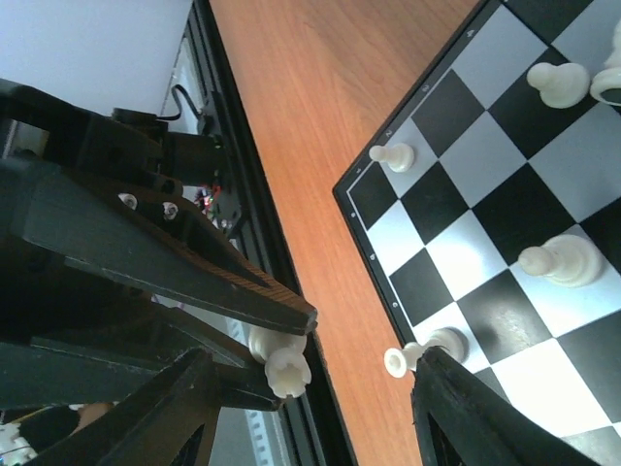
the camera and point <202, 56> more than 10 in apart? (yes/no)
yes
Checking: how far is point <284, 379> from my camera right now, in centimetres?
It's about 9.6 cm away.
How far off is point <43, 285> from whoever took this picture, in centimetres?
It's 10.8 cm away.
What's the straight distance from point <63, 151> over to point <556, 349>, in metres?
Roughly 0.186 m.
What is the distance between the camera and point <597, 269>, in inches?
5.2 in.
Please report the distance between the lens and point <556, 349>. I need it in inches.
5.7 in.
